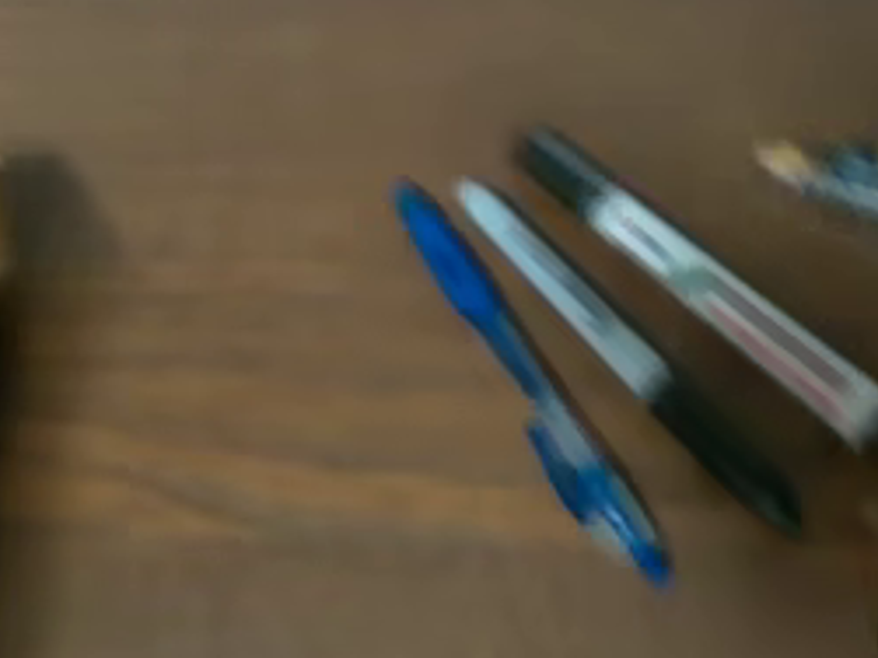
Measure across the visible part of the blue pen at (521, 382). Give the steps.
True size ~ 14.0 cm
Edges: (396, 190), (653, 582)
Apparent size = sqrt((653 - 396)**2 + (582 - 190)**2) = 469 px
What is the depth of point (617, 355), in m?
0.318
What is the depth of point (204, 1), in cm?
44.2
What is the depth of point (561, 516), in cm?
30.7
